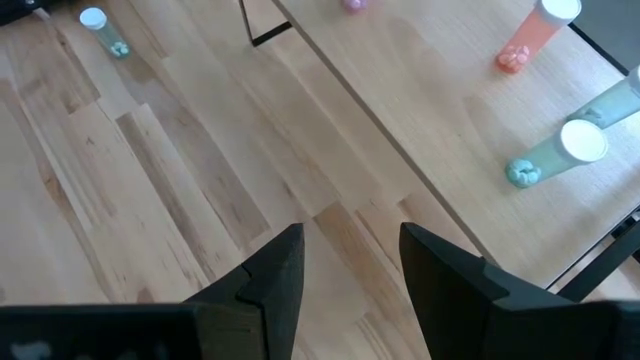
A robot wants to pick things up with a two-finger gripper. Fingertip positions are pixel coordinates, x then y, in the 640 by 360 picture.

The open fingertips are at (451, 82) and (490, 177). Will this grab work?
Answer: No

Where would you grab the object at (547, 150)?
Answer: [[527, 128], [572, 190]]

